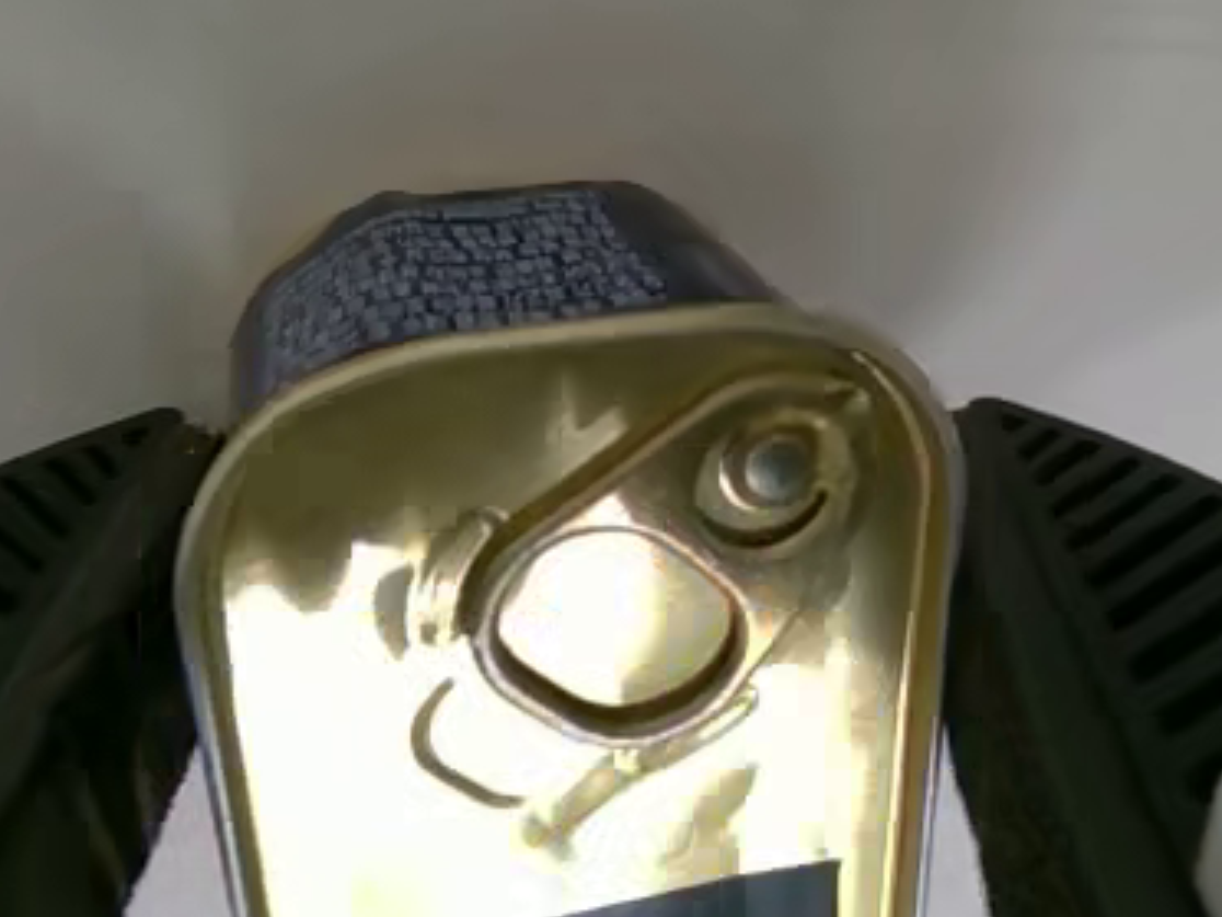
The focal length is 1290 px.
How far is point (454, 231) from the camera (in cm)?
10.6
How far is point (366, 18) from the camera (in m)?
0.114
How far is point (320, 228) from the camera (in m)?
0.120
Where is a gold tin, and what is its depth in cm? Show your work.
Position in the image: (602, 823)
Endpoints: (202, 719), (931, 719)
Span in the image = 931 − 202 = 729 px
Real span ≈ 5.5 cm
Depth = focal length × real span ÷ span in the image = 1290 × 5.5 ÷ 729 = 9.7 cm
